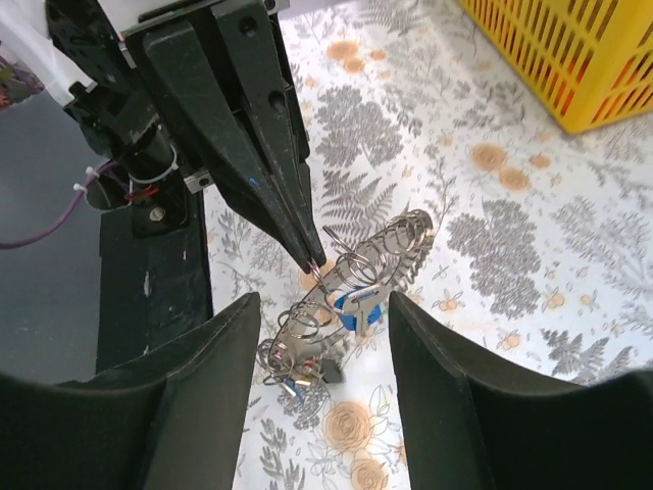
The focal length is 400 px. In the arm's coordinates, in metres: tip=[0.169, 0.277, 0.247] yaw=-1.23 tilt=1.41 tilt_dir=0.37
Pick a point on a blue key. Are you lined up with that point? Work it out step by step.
Blue key: pixel (357, 308)
Going straight down, the gripper lands at: (364, 408)
Error right in the picture ≈ 0.009 m
Error up in the picture ≈ 0.020 m
Picture right, in the arm's axes = (cos(yaw), sin(yaw)) = (cos(-1.23), sin(-1.23)) = (0.334, -0.942)
Picture up, in the arm's axes = (-sin(yaw), cos(yaw)) = (0.942, 0.334)
Move = error right × picture right + error up × picture up = 0.009 × (0.334, -0.942) + 0.020 × (0.942, 0.334) = (0.022, -0.002) m
New position = tip + move = (0.169, 0.277) + (0.022, -0.002) = (0.191, 0.275) m
Length of the move = √(0.022² + (-0.002)²) = 0.022 m
Lined up (within 0.02 m)? 0.022 ≥ 0.02, so no
